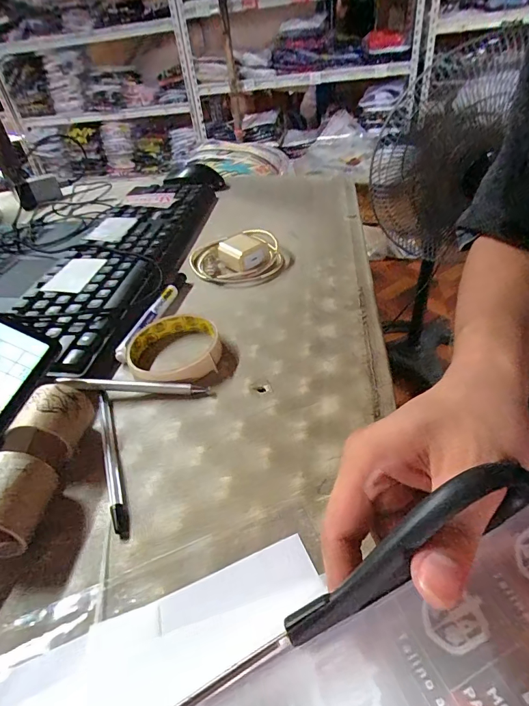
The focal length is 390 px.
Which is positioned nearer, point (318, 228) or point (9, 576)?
point (9, 576)

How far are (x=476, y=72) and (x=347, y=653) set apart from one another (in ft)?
9.01

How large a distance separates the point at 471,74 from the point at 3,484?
108.19 inches

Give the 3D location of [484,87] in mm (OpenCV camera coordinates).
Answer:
(1179, -1425, 2099)

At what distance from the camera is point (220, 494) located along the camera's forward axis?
24.2cm

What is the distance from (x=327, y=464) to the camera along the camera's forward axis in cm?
24.6

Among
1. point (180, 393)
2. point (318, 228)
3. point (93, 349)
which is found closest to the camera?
point (180, 393)

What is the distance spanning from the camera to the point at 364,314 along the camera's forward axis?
36.9 cm

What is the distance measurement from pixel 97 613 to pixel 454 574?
0.555 feet

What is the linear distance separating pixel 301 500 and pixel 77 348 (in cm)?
23.6

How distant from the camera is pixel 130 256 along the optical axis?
18.58 inches

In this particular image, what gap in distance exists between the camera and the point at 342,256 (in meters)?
0.47

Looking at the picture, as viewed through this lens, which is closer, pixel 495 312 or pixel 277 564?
pixel 277 564

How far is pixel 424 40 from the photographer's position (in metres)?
2.19

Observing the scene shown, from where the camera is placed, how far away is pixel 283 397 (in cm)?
30.0

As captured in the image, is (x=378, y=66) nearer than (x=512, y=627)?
No

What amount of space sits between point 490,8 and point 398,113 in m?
0.59

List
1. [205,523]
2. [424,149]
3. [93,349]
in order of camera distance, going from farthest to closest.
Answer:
1. [424,149]
2. [93,349]
3. [205,523]

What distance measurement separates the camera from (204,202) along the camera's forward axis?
0.62m

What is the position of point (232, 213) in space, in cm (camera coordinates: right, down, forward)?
(-4.8, -21.1, 59.1)

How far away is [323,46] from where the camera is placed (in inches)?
91.15

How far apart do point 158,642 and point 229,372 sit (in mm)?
194

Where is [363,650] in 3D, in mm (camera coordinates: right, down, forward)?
(35, 106, 139)
